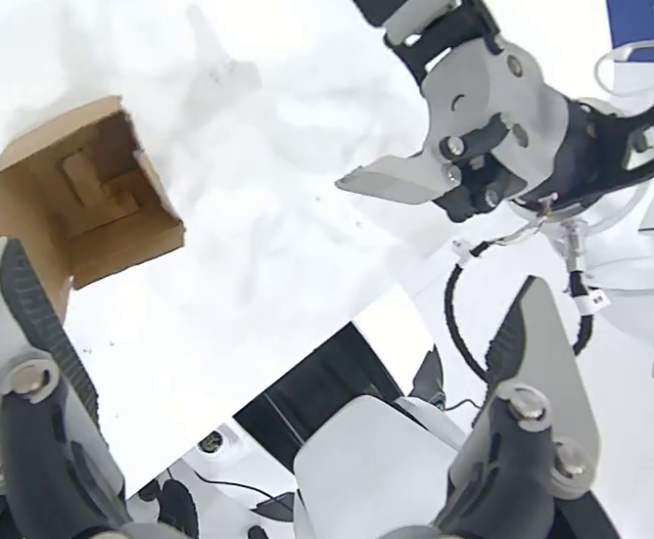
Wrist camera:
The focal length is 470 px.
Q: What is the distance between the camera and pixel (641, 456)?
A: 310.5 cm.
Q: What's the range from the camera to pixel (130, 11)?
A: 30.8 cm.
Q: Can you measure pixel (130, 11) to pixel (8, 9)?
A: 7.8 cm.
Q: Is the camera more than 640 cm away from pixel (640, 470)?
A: Nope.
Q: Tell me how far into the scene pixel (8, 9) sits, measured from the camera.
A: 27.2 cm.
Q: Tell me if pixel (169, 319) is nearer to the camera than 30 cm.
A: Nope.
